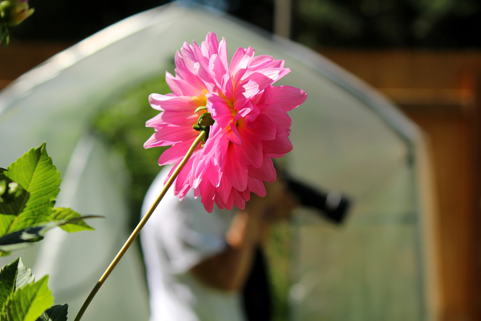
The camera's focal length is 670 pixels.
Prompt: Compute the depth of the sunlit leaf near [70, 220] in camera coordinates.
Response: Close to 20.1 inches.

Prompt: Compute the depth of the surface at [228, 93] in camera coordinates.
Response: Close to 19.2 inches.

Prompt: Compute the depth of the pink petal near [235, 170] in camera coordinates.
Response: Close to 19.4 inches.

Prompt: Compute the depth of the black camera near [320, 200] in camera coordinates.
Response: Close to 85.1 inches.

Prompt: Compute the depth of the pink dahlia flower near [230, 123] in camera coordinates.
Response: Close to 18.7 inches.

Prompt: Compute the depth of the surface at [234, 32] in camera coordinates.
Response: Close to 84.3 inches.

